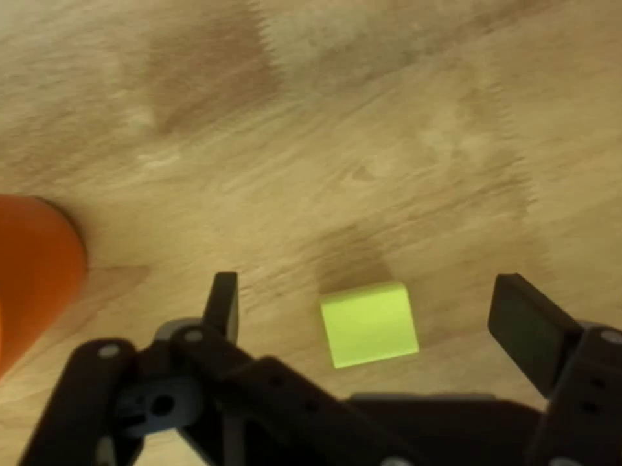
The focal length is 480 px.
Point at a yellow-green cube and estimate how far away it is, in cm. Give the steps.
Pixel: (370, 326)
Endpoints: (326, 333), (412, 315)
Apparent size = √((412 − 326)² + (333 − 315)²) = 88 px
Actual size ≈ 3.4 cm
Depth = focal length × actual size ÷ apparent size = 480 × 3.4 ÷ 88 = 18.5 cm
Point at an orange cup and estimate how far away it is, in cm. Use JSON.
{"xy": [34, 246], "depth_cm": 16.5}
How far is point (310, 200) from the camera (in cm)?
20.7
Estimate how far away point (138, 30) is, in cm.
19.7
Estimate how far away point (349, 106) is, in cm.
20.0
